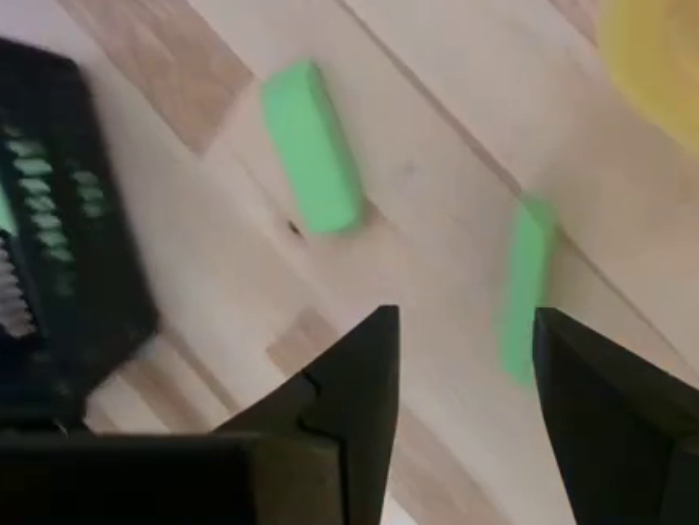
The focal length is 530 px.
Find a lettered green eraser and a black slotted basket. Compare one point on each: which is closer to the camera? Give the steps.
Lettered green eraser: pixel (302, 121), depth: about 18.1 cm
Black slotted basket: pixel (4, 355), depth: about 26.2 cm
Compare the depths: 18.1 < 26.2
Closer: lettered green eraser
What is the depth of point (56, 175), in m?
0.208
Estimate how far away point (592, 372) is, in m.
0.075
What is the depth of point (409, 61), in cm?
17.1
